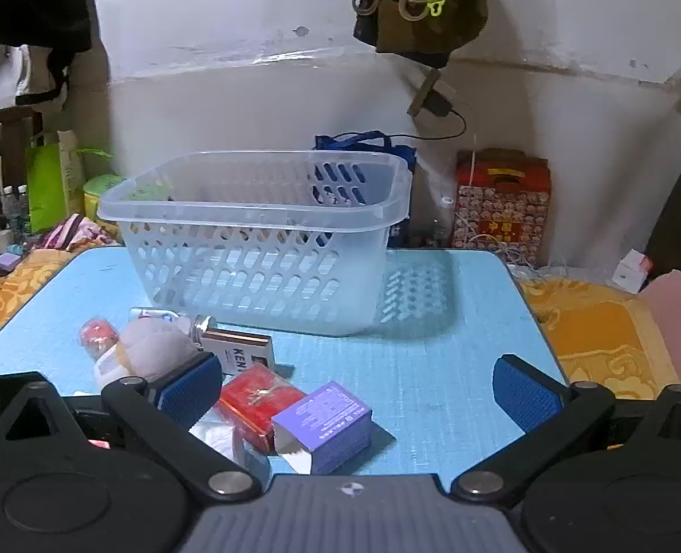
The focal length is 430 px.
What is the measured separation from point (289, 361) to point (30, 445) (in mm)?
298

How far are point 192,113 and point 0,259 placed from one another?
80.7 cm

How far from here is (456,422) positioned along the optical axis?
28.7cm

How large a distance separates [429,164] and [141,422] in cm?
109.1

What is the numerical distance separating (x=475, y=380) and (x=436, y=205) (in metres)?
0.867

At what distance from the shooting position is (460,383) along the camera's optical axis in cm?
32.3

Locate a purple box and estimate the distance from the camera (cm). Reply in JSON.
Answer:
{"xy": [323, 426], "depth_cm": 24.3}

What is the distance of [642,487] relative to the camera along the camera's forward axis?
45 mm

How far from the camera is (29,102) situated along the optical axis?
0.996 meters

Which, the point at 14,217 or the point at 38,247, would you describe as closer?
the point at 38,247

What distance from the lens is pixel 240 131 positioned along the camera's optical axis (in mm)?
1100

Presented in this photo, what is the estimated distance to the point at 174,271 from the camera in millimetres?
372

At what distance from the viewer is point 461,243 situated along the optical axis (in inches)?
44.39

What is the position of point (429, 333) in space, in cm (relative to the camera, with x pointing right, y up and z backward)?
(8.0, -5.2, -38.0)

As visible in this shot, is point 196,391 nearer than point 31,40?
Yes

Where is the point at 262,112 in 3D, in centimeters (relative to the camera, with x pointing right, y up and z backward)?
(-21.3, 43.5, -106.9)

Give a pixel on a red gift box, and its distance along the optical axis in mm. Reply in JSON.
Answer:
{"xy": [504, 205], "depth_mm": 1055}

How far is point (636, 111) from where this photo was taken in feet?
2.955

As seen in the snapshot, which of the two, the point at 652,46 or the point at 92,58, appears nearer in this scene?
the point at 652,46
